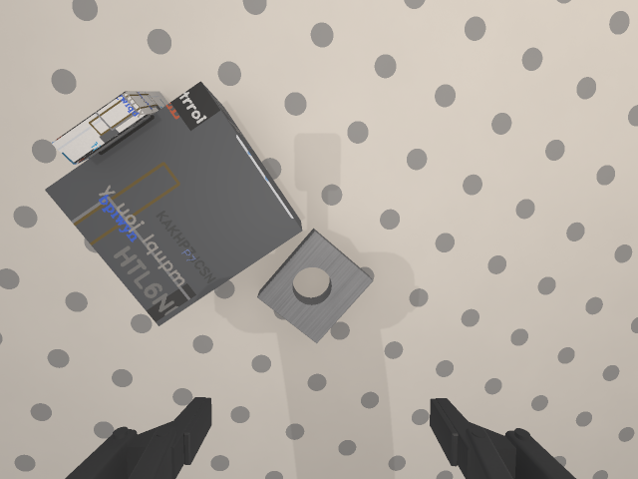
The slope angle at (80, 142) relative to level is 19°.
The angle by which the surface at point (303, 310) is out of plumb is 90°.
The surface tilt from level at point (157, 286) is 0°.
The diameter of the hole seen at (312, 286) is 1.2 inches.
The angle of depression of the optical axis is 79°.
